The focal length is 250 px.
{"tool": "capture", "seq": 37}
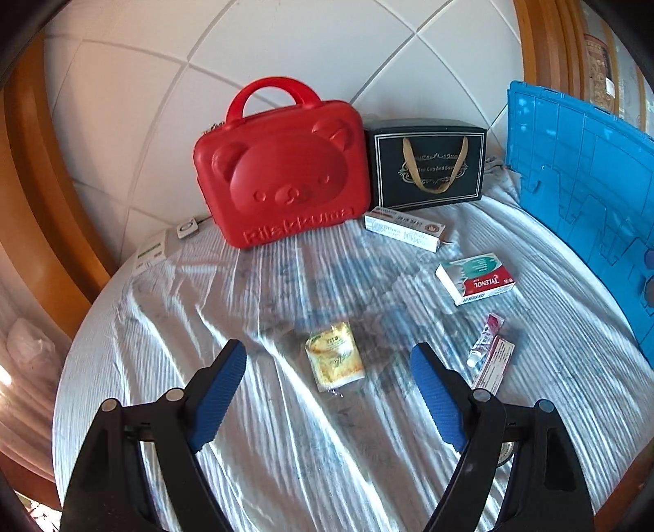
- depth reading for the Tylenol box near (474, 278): 0.311 m
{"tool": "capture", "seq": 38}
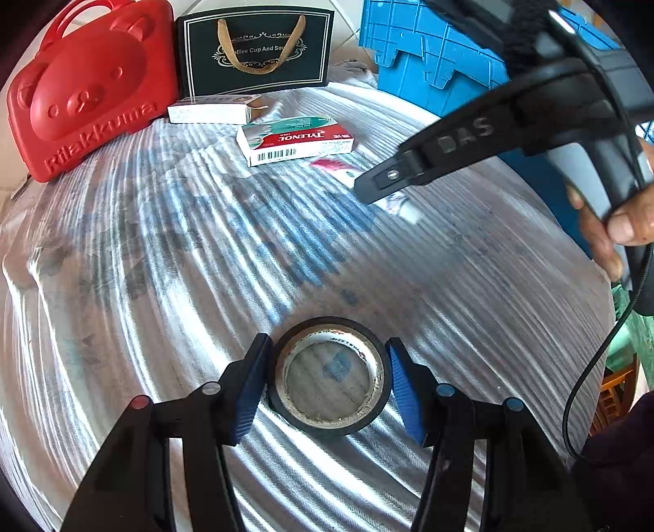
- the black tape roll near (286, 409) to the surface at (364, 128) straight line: 0.317 m
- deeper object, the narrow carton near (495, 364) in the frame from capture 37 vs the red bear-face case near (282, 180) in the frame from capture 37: the red bear-face case
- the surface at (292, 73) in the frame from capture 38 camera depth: 0.344 m
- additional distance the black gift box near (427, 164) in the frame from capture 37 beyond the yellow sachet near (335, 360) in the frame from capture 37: 0.160 m
